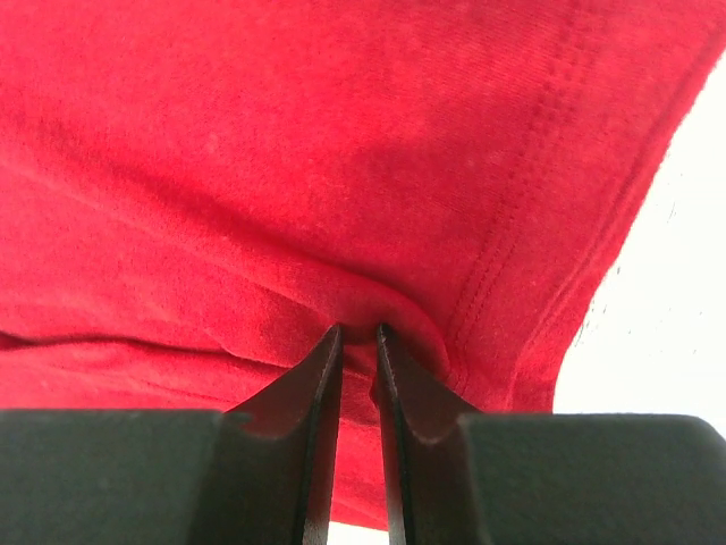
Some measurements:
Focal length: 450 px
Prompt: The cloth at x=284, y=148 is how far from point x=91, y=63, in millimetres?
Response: 55 mm

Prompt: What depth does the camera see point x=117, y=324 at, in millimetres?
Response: 170 mm

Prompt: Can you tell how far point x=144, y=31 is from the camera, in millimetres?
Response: 109 mm

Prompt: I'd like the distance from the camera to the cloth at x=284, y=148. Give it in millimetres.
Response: 118 mm

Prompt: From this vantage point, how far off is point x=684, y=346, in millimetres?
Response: 132 mm

